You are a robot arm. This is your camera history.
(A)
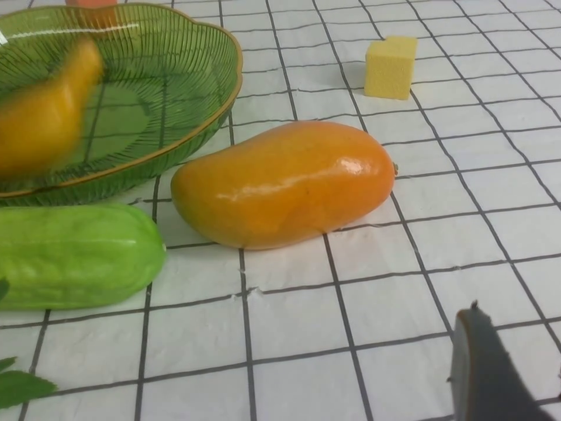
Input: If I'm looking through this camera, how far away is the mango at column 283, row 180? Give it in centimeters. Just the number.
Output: 26.8
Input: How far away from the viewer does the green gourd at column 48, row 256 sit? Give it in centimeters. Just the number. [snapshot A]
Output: 24.6
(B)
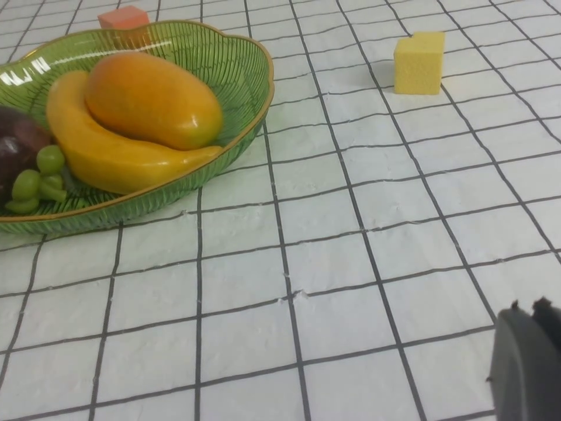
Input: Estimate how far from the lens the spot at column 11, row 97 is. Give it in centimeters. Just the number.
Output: 44.1
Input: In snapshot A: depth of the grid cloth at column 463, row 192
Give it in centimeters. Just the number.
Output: 32.5
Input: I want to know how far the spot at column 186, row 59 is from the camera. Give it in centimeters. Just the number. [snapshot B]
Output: 47.1
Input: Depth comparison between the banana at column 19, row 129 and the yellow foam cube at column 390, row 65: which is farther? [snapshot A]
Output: yellow foam cube
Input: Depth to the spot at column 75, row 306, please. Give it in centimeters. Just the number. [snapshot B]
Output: 29.7
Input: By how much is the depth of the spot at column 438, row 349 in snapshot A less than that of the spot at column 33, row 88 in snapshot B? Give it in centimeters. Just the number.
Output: 21.2
